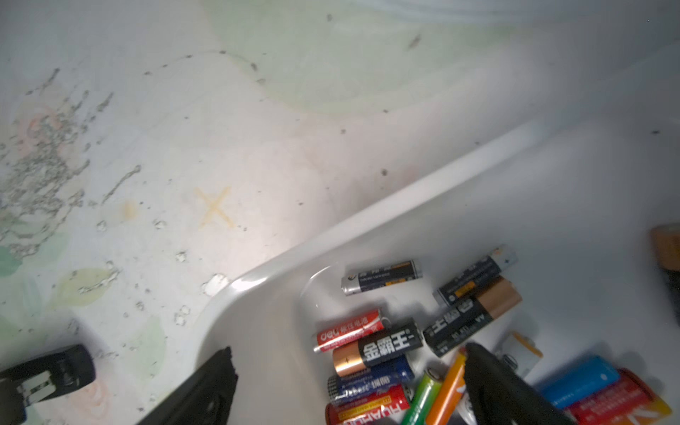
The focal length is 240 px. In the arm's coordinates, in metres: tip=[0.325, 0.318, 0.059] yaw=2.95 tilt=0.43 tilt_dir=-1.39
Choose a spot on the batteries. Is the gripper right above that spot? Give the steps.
Batteries: at (375, 349)
Spot straight below the gripper: (355, 307)
Offset right in the picture ≈ 0.012 m
Offset up in the picture ≈ -0.017 m
Picture right, in the arm's axes = (cos(yaw), sin(yaw)) = (cos(2.95), sin(2.95)) = (-0.982, 0.190)
Picture up, in the arm's axes = (-sin(yaw), cos(yaw)) = (-0.190, -0.982)
Move = offset right × picture right + offset up × picture up = 0.012 × (-0.982, 0.190) + (-0.017) × (-0.190, -0.982) = (-0.009, 0.019) m
New position = tip + move = (0.325, 0.318) + (-0.009, 0.019) = (0.316, 0.337) m
Length of the move = √((-0.009)² + 0.019²) = 0.021 m
Lined up (within 0.02 m)? 0.021 ≥ 0.02, so no
